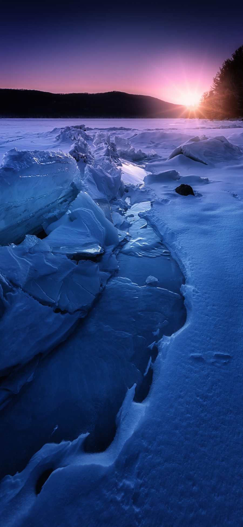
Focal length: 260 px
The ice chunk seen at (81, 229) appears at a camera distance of 234.7 cm.
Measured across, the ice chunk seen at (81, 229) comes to 65.0 cm.
